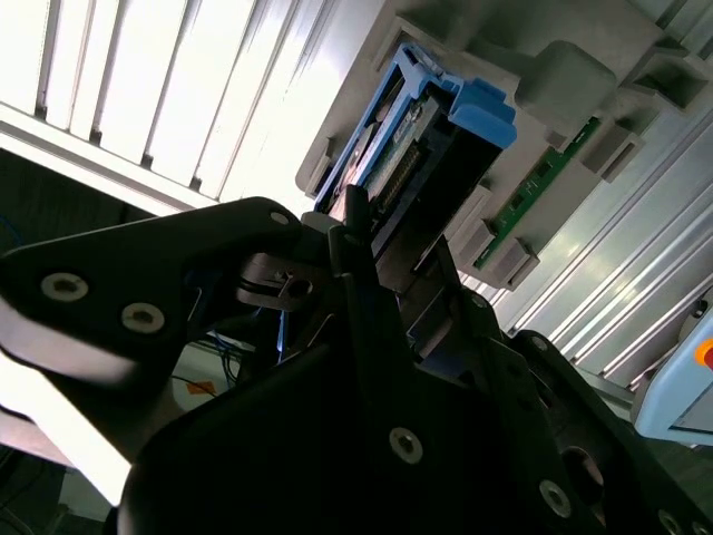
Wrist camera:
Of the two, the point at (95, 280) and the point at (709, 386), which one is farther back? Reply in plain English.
From the camera's viewpoint, the farther of the point at (95, 280) and the point at (709, 386) is the point at (709, 386).
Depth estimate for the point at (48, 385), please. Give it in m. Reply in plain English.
The point at (48, 385) sits 0.066 metres from the camera.
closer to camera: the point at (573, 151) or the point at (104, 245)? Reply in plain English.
Depth-wise, of the point at (573, 151) and the point at (104, 245), the nearer is the point at (104, 245).
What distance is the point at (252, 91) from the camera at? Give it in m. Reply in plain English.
The point at (252, 91) is at a depth of 0.315 metres.
